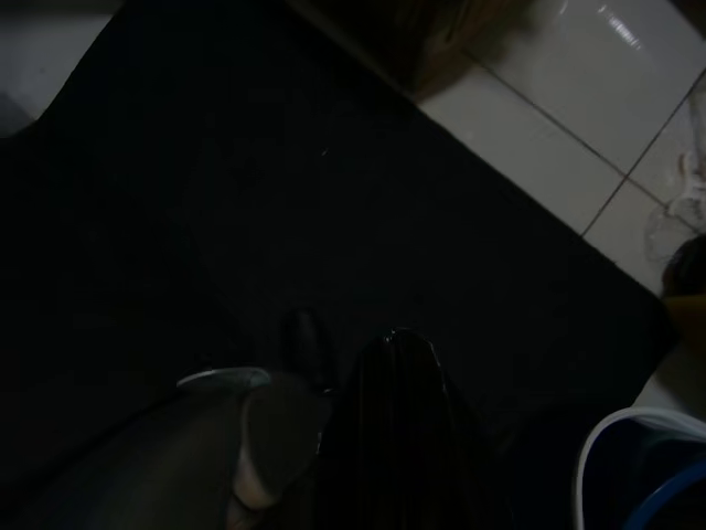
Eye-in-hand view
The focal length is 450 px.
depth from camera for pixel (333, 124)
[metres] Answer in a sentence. Pixel (333, 124) has a depth from the camera of 0.657 metres.
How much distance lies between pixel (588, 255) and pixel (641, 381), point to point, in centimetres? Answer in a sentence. The Euclidean distance from pixel (588, 255) to pixel (641, 381) measures 20.1 centimetres.
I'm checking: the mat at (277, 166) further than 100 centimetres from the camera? No.
